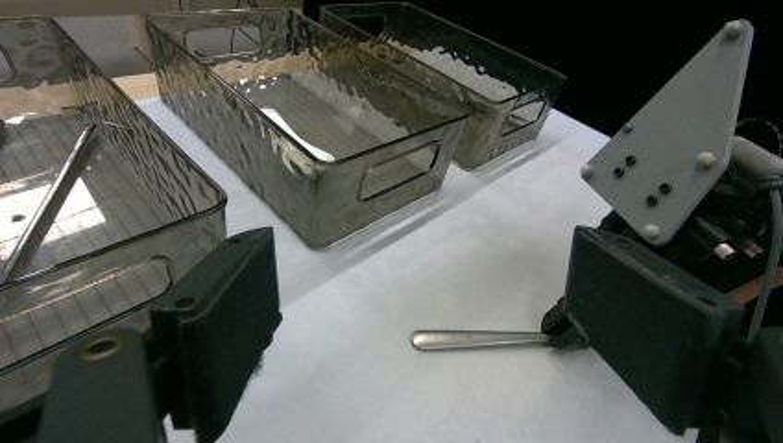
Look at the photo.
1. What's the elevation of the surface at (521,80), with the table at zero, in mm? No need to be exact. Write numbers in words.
Fifty-two millimetres
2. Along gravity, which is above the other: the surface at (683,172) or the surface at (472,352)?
The surface at (683,172)
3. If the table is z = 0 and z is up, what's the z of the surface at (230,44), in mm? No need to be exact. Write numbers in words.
Forty-four millimetres
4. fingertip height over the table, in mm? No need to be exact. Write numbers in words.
One hundred thirty-six millimetres
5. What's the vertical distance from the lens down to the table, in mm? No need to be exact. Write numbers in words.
Two hundred fourteen millimetres
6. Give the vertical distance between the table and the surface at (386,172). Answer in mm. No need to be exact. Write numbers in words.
Zero millimetres
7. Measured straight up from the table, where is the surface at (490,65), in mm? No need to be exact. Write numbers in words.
Fifty-one millimetres
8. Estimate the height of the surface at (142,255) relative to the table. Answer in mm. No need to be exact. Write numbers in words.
Sixty-six millimetres
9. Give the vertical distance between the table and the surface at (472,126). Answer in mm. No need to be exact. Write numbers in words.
Forty-six millimetres
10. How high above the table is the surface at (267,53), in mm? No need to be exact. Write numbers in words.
Thirty millimetres
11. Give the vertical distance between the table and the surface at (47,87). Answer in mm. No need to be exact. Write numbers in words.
Twenty-seven millimetres
